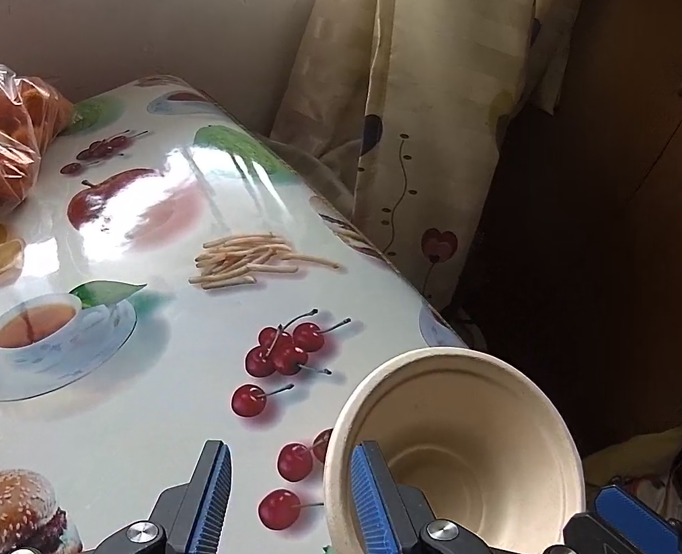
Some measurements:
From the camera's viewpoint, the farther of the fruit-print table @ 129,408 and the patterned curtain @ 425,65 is the patterned curtain.
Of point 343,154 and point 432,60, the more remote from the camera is point 343,154.
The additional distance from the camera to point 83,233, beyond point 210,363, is 37 mm.
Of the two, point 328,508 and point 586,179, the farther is point 586,179.
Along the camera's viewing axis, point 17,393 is 154 mm out.
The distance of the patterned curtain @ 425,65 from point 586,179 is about 509 mm.
